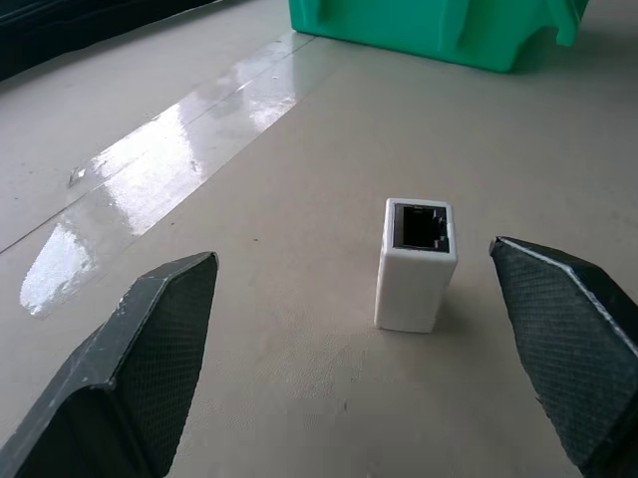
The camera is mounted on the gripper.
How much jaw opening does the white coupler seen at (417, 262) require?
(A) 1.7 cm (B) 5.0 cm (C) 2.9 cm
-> A
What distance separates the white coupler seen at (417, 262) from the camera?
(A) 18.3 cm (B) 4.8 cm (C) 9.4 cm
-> C
